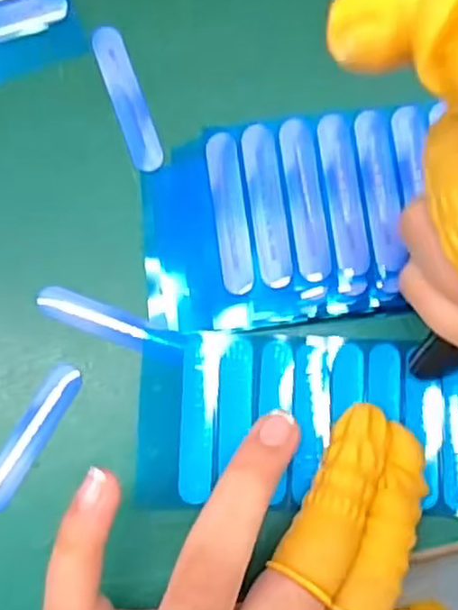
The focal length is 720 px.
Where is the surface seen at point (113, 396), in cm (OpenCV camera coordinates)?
(-3.6, 2.9, 22.5)

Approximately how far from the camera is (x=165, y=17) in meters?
0.252

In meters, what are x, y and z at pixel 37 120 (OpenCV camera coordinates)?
(-0.063, -0.060, 0.243)

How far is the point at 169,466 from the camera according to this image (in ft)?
0.710

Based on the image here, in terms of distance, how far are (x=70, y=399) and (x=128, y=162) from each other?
79 mm

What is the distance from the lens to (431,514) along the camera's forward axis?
219 millimetres

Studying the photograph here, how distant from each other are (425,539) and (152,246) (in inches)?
4.97

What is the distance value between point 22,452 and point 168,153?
10.7cm

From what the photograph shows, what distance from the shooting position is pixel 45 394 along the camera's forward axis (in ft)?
0.733

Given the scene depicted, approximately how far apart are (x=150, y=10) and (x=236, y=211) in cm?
8.0

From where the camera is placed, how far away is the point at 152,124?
24.3cm

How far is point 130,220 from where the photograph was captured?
236 mm

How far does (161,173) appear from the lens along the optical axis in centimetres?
24.0

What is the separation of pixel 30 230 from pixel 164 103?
0.201 ft

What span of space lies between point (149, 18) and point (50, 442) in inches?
5.69

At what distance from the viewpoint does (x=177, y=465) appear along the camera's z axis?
0.217 metres

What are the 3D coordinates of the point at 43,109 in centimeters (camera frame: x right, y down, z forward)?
(-6.1, -6.4, 24.4)

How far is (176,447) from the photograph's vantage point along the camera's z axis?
0.715 feet
